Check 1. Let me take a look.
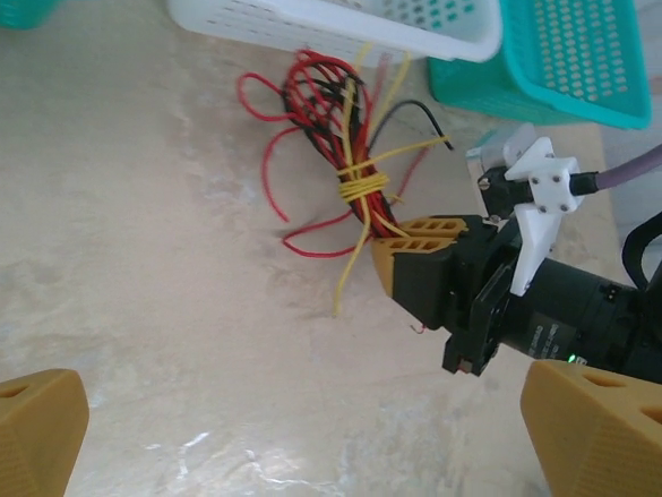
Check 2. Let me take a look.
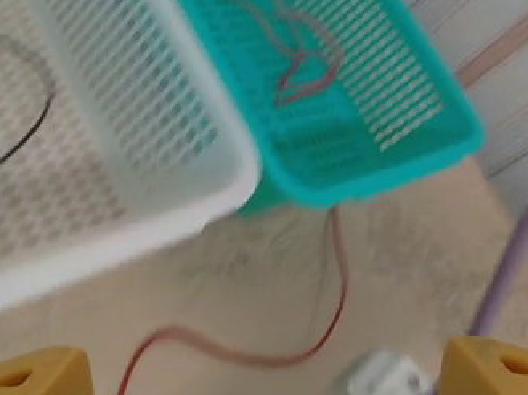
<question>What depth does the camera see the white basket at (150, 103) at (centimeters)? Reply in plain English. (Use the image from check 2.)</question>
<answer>The camera is separated from the white basket at (150, 103) by 43.7 centimetres.</answer>
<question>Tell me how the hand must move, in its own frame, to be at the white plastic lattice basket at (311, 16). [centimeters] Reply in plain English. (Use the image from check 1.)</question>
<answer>The fingertips will meet the white plastic lattice basket at (311, 16) after a gripper-frame move of 0.7 centimetres right, 6.8 centimetres up and 19.8 centimetres forward.</answer>
